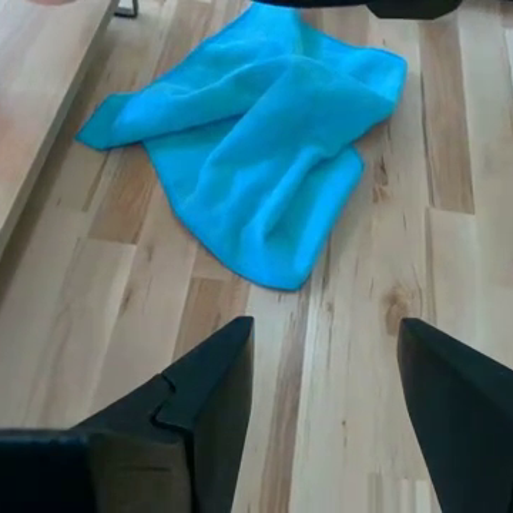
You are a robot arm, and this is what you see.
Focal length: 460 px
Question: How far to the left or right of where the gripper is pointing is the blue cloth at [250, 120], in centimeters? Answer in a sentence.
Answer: With respect to the gripper tips, the lateral displacement of the blue cloth at [250, 120] is 4.5 cm to the left.

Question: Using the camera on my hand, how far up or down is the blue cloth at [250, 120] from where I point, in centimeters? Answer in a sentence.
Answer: The up/down offset of the blue cloth at [250, 120] from the tool axis, in the gripper's frame, is 3.5 cm up.

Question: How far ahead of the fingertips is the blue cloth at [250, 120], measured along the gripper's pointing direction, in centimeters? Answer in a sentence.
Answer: Ignoring sideways offset, the blue cloth at [250, 120] is ahead of the fingertips along the tool axis by 29.0 cm.

